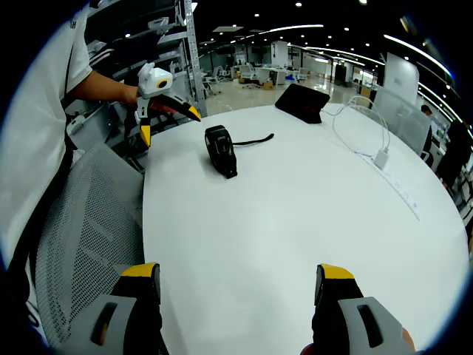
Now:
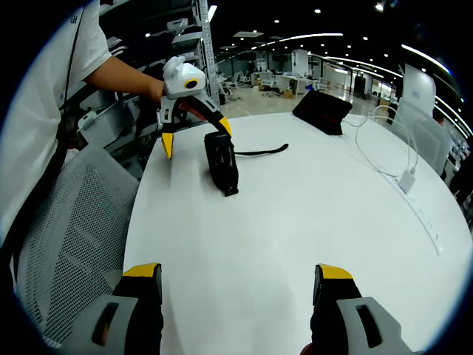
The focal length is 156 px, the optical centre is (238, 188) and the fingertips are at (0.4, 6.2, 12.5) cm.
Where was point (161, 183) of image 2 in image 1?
[166, 174]
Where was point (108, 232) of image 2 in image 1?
[120, 225]
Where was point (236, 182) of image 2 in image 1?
[235, 167]
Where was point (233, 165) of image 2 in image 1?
[232, 153]
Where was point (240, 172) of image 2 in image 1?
[237, 159]
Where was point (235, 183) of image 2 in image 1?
[234, 168]
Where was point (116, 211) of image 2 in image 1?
[126, 205]
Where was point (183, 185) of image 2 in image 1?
[186, 173]
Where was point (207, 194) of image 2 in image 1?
[209, 178]
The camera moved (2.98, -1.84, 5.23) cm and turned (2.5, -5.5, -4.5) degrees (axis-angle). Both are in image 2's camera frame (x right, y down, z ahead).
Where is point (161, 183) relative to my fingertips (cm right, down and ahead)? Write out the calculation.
In image 1: (166, 174)
Lens distortion: small
Without the rotation = (166, 174) rotated by (-2.5, 5.5, 4.5) degrees = (185, 176)
Parallax in x = 185 − 161 = 24 px
Pixels from centre = 185 − 238 = -53 px
Depth = (focal length × move right − pixels from centre × move ahead) / parallax = (156 × 2.98 − (-53) × 5.23) / 24 = (464.88 − (-277.19)) / 24 = 742.07 / 24 = 30.9 cm
Right of the camera ≈ -16.6 cm
Down from the camera ≈ -1.0 cm
Offset = (right, down, depth) − fingertips = (-16.6, -1.0, 30.9) − (0.4, 6.2, 12.5) = (-17.0, -7.2, 18.4) cm
If I closed now, would that point be between the fingertips? no
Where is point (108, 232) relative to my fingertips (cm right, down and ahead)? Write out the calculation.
In image 1: (120, 225)
Lens distortion: too large to triangulate
Depth ≈ 20.0 cm
Right of the camera ≈ -23.3 cm
Down from the camera ≈ 8.0 cm
Offset = (right, down, depth) − fingertips = (-23.3, 8.0, 20.0) − (0.4, 6.2, 12.5) = (-23.7, 1.8, 7.5) cm
If I closed now, would that point be between the fingertips? no
